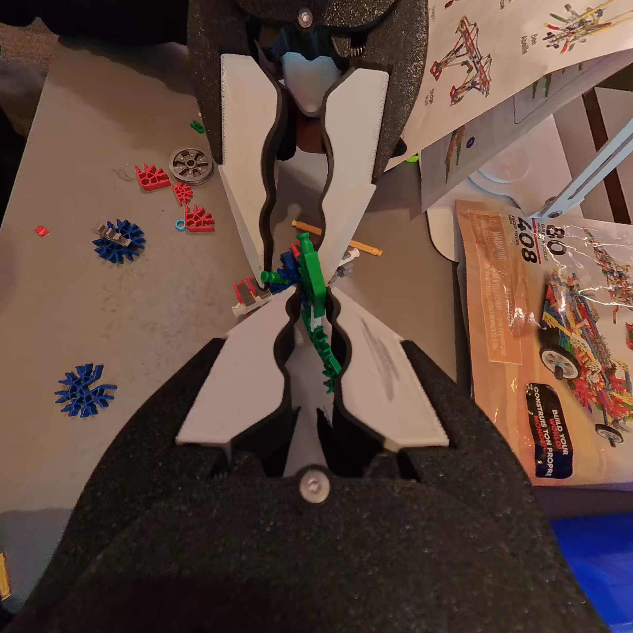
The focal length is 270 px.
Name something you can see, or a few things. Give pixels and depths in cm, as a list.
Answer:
- grey wheel (192, 166): 24.4 cm
- instruction sheet (497, 51): 12.7 cm

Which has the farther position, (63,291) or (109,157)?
(109,157)

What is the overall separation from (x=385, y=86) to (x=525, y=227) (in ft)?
0.765

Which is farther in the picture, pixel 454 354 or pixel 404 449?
pixel 454 354

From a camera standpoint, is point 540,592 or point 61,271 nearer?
point 540,592

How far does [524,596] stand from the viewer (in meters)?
0.039

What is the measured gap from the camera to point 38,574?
0.567ft

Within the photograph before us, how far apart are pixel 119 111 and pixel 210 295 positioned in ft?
0.681

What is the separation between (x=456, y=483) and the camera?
0.056 metres

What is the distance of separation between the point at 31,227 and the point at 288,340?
0.270m

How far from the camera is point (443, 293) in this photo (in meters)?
0.247

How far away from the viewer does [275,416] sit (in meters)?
0.069

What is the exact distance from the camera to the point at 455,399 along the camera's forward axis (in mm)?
74

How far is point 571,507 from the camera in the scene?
0.213 m

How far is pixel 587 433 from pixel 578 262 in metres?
0.159

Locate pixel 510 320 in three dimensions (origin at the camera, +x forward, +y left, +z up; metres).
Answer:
(0.223, -0.163, -0.004)

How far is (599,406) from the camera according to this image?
0.225 m

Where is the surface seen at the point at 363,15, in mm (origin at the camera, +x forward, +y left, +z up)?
(98, -17, 112)
